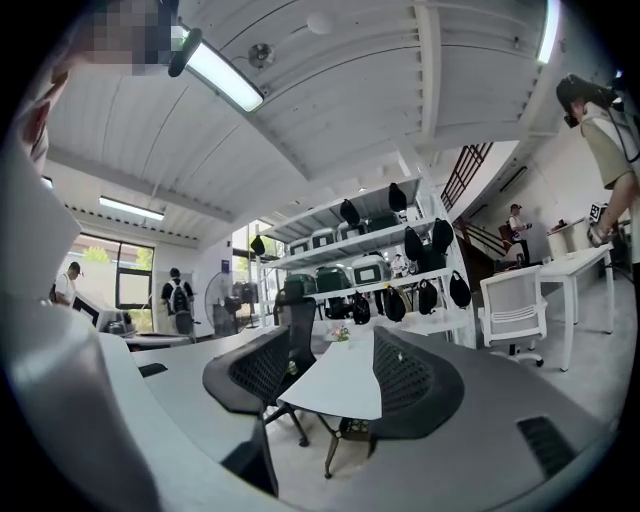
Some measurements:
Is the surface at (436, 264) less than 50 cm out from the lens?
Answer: no
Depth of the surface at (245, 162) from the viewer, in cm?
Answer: 179.6 cm
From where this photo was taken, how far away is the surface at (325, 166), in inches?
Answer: 85.0 in
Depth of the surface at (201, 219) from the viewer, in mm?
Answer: 2803 mm
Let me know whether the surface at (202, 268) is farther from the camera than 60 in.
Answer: yes
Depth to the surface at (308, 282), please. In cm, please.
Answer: 157.4 cm
